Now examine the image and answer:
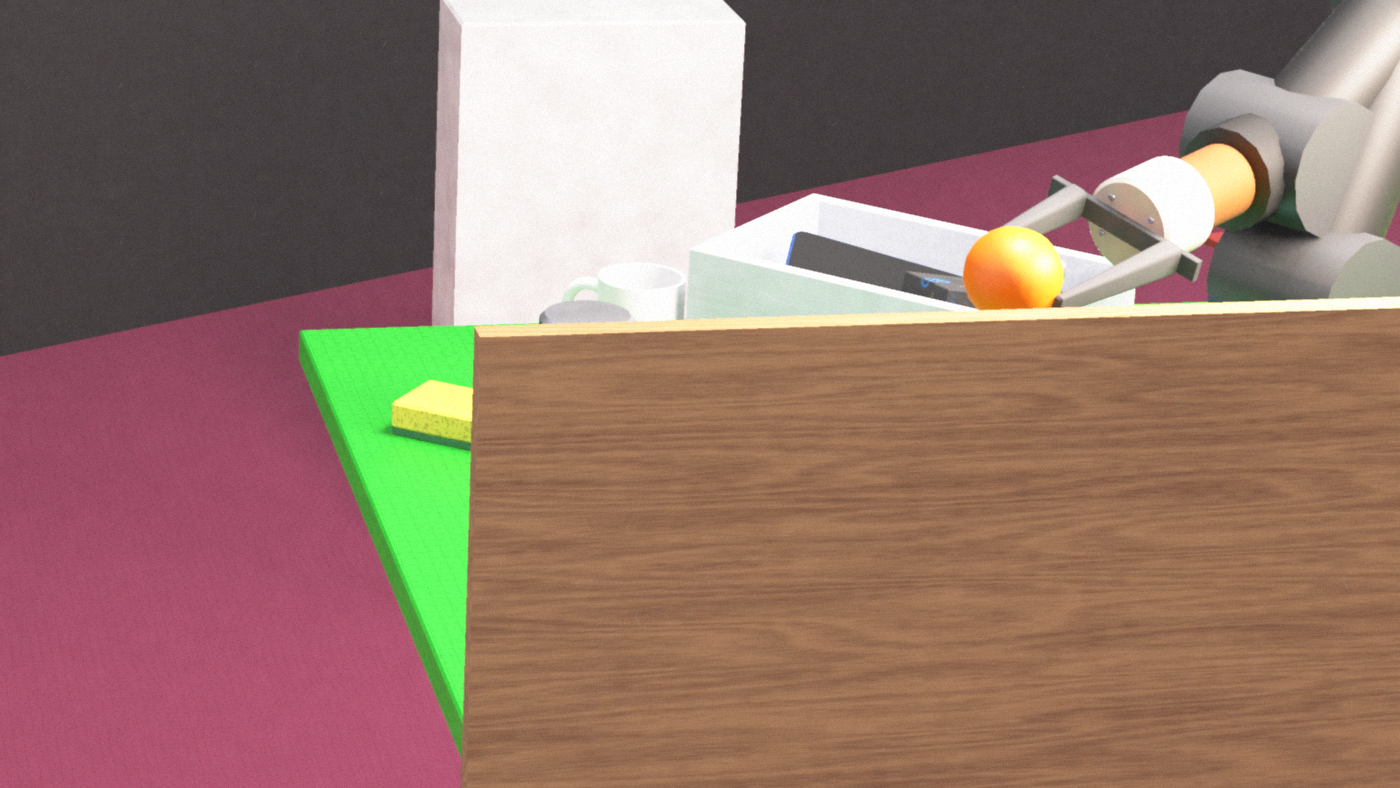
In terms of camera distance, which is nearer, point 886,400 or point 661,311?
point 886,400

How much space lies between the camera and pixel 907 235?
2977 mm

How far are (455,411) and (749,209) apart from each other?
12.738 feet

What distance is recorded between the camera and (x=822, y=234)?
302.1 centimetres

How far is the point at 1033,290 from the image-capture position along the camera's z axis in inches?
92.18

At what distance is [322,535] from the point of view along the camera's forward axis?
5039 millimetres

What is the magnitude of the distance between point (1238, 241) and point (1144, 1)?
15.514 ft

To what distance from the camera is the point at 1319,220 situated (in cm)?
255.3

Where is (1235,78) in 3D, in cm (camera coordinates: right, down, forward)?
(38.6, -22.8, 259.2)

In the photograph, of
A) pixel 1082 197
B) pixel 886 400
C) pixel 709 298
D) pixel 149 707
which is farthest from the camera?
pixel 149 707

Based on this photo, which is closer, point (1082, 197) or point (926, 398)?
point (926, 398)

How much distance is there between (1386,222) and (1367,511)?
332 mm

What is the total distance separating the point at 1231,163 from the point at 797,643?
0.51m

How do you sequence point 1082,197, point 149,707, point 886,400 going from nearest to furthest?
point 886,400 → point 1082,197 → point 149,707

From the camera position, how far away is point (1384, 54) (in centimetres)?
255.6

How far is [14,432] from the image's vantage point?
210.95 inches

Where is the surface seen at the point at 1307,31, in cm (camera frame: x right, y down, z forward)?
(128.9, -76.9, 762.3)

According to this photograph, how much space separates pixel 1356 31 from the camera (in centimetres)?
256.1

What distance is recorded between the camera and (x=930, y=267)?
2.92m

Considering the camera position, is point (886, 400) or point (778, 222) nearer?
point (886, 400)

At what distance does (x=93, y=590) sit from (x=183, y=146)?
3.845 ft

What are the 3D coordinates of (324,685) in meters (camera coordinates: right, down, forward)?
(-0.477, 0.371, 4.569)

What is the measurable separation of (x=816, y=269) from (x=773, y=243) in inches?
3.45
